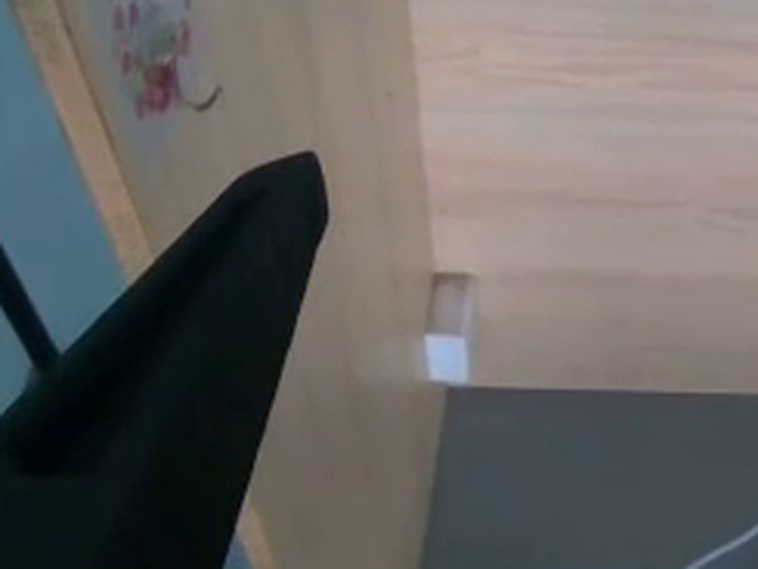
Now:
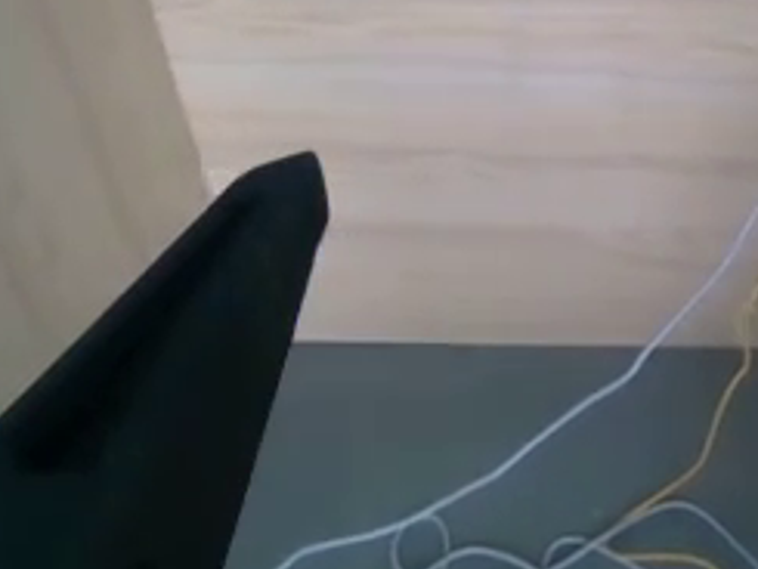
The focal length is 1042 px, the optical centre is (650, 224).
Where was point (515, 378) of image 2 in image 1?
[714, 431]
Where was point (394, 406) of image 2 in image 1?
[595, 461]
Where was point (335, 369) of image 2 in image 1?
[529, 421]
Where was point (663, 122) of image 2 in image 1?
out of view
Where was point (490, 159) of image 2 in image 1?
[731, 212]
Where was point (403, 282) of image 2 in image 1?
[609, 334]
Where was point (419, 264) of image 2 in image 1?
[630, 316]
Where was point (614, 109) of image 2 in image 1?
out of view
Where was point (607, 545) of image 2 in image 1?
out of view
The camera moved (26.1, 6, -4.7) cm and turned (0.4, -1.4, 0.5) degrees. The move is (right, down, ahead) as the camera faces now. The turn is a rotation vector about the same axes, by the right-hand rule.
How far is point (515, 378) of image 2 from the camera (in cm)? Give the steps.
Same point in image 1: (714, 431)
Lens distortion: small
With the camera's turn undone = (714, 431) rotated by (-0.4, 1.4, -0.5) degrees = (742, 438)
Disparity in x = 742 - 515 = 227 px
Pixels from centre = 742 - 650 = 92 px
Depth = (focal length * move right - pixels from centre * move ahead) / disparity = (1042 * 26.1 - 92 * (-4.7)) / 227 = (27196.2 - (-432.4)) / 227 = 27628.6 / 227 = 121.7 cm
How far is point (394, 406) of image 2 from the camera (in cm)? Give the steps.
Same point in image 1: (595, 461)
Lens distortion: small
With the camera's turn undone = (595, 461) rotated by (-0.4, 1.4, -0.5) degrees = (623, 469)
Disparity in x = 623 - 394 = 229 px
Pixels from centre = 623 - 650 = -27 px
Depth = (focal length * move right - pixels from centre * move ahead) / disparity = (1042 * 26.1 - (-27) * (-4.7)) / 229 = (27196.2 - 126.9) / 229 = 27069.3 / 229 = 118.2 cm
